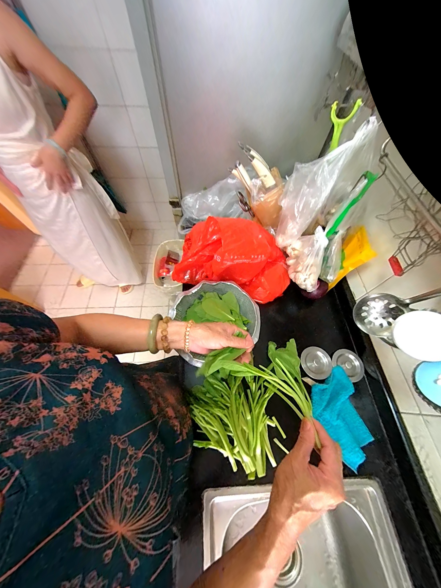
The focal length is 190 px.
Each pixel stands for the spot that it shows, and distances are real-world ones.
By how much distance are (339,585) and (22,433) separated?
92.4cm

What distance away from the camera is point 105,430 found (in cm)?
20.0

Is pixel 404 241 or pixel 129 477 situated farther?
pixel 404 241

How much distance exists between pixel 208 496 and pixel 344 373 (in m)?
0.46

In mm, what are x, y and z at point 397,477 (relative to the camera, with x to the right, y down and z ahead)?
(429, 444, 474)

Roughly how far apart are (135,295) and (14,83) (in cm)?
121.2

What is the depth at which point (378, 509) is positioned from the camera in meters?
0.45

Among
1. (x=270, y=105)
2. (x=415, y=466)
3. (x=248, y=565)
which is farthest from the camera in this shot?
(x=270, y=105)

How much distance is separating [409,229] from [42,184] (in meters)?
1.23

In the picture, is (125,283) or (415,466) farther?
(125,283)

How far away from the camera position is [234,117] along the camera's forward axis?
646mm

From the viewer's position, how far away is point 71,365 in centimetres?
20.7

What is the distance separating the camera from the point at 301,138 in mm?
682

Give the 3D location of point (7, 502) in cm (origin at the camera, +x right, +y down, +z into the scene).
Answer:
(-13.9, 13.6, 12.7)

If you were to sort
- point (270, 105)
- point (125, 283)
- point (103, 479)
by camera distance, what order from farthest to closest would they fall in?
point (125, 283)
point (270, 105)
point (103, 479)

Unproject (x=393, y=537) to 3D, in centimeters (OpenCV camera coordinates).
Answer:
(38.8, 54.4, 43.6)

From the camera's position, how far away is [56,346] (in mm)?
218

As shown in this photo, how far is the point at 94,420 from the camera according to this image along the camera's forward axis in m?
0.20

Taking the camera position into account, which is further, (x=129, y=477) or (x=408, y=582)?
(x=408, y=582)

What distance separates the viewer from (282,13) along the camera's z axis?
47.0 cm

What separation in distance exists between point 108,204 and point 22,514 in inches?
46.60

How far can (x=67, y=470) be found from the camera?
0.16 meters

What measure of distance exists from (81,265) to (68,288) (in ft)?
1.60
